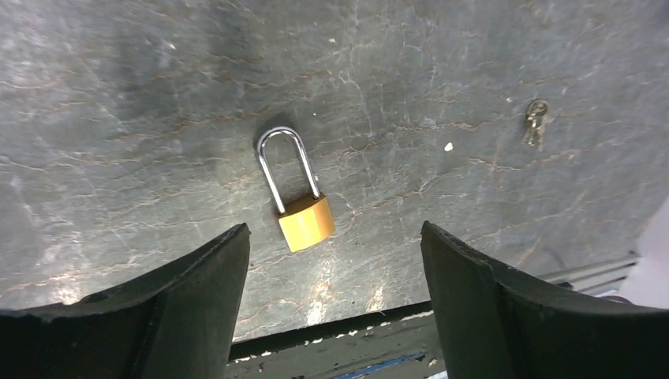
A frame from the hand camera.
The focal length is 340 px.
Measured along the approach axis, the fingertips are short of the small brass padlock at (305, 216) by 2.8 cm.
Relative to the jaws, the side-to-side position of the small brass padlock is 1.7 cm left.
